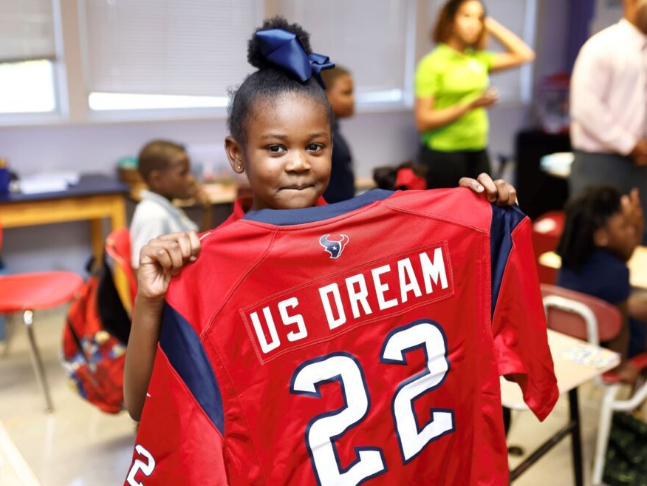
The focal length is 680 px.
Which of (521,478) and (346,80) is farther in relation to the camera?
(346,80)

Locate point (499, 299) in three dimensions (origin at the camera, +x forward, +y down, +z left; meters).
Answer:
(1.26, 0.11, -0.33)

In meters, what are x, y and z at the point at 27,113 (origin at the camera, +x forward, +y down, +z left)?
(4.19, -0.80, 1.82)

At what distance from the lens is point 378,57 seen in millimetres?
5376

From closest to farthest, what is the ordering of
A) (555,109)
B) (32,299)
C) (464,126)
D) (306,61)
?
(306,61), (32,299), (464,126), (555,109)

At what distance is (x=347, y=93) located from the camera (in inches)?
119

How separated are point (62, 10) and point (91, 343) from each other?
2.57 metres

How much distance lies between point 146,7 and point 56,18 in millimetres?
565

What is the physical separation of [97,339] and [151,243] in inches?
58.0

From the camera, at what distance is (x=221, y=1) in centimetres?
466

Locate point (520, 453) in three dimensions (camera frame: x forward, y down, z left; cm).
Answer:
(260, 81, -76)

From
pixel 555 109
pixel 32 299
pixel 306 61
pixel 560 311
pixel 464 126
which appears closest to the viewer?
pixel 306 61

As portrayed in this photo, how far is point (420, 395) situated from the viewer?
120cm

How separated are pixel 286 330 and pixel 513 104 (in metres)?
5.53

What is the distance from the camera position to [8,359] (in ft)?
11.7

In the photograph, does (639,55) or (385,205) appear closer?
(385,205)

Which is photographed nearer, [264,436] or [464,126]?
[264,436]

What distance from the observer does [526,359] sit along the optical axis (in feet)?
4.25

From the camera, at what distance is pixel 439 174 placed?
365cm

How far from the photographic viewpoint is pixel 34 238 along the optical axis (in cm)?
431

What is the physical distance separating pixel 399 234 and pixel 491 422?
400 mm

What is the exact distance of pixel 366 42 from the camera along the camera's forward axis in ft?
17.4

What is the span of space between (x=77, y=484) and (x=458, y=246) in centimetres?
193
